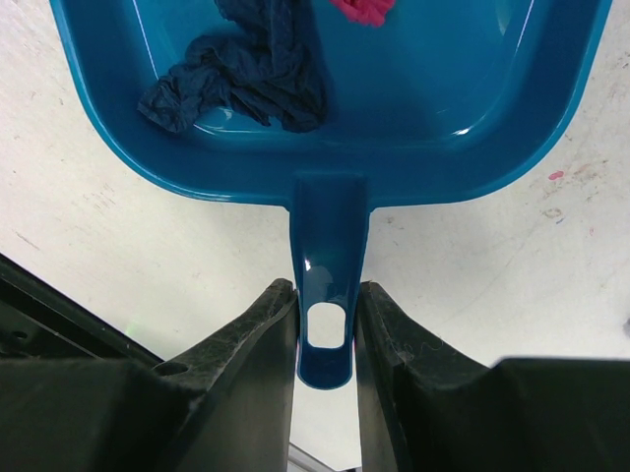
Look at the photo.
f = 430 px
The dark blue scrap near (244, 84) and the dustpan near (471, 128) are 6.6 cm apart.
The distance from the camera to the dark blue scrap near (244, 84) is 11.8 cm.
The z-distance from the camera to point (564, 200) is 16.9 cm.
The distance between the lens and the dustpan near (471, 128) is 12.3 cm.
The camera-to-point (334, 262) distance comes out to 12.2 cm.
